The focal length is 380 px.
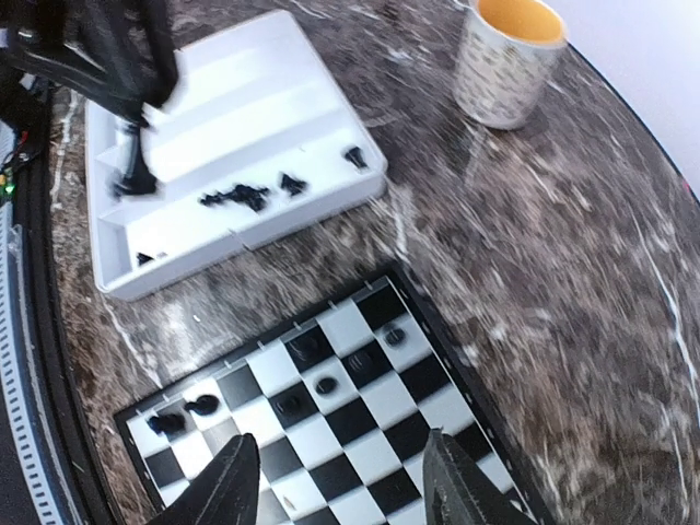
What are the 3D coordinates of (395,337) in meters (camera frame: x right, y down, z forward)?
(0.041, 0.055, 0.275)

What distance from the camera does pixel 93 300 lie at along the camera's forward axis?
323 millimetres

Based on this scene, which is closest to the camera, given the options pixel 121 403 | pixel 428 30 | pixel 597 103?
pixel 121 403

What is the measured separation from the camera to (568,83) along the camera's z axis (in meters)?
0.364

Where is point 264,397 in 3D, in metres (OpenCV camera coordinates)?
(-0.057, 0.101, 0.268)

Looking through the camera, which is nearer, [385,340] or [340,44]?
[385,340]

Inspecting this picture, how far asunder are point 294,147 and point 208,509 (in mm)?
333

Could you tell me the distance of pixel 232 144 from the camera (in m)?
0.360

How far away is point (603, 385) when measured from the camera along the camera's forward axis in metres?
0.261

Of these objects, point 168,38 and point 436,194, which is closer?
point 168,38

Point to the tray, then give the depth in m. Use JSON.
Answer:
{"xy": [219, 131], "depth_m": 0.368}

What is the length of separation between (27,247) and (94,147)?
0.512 ft

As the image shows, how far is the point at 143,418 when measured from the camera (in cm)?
26.8

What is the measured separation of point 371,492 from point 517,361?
0.510 feet

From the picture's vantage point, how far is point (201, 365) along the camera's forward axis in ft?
0.970

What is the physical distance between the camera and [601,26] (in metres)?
0.346

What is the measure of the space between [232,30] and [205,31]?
104 millimetres

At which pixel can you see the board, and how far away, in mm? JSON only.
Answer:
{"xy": [361, 438], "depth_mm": 254}

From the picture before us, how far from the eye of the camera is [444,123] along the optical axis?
0.353m

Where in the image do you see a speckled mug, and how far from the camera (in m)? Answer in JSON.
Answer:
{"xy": [509, 50], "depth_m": 0.248}
